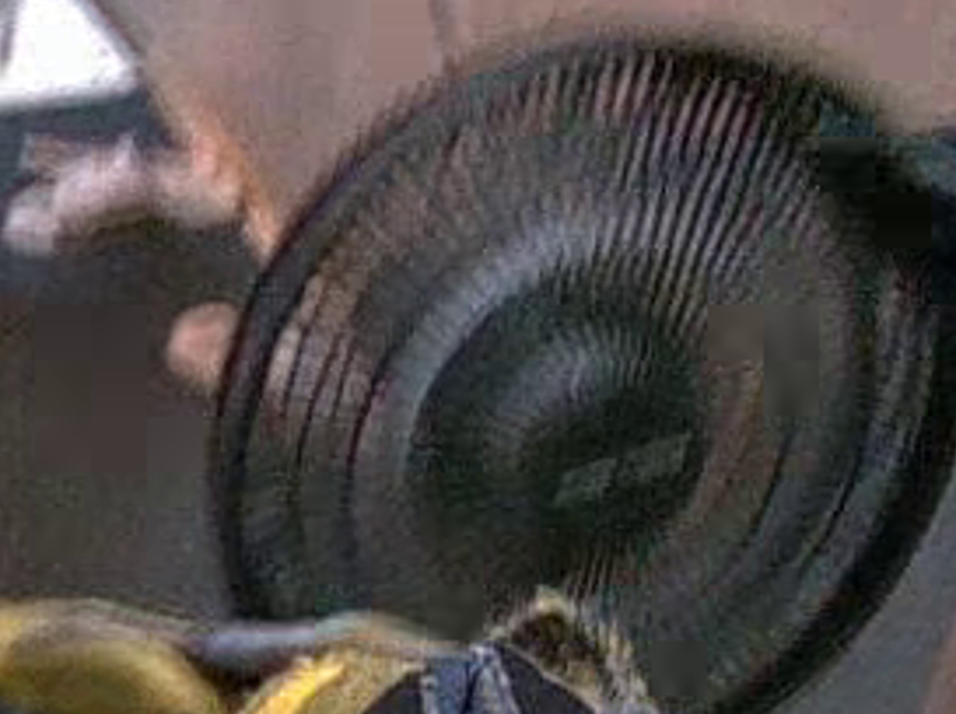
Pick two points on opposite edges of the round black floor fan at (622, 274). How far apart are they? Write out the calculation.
True span ≈ 21.4 cm
Opposite edges: (545, 583), (681, 43)
Apparent span = √((681 - 545)² + (583 - 43)²) = 557 px
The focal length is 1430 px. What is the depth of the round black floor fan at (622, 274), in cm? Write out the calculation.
Depth = focal length × true span / apparent span = 1430 × 21.4 / 557 = 54.9 cm
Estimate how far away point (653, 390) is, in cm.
57.8
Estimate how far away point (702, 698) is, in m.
0.640
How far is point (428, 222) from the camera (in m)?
0.511
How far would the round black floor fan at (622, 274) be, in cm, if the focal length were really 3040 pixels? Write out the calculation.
Depth = focal length × true span / apparent span = 3040 × 21.4 / 557 = 116.8 cm
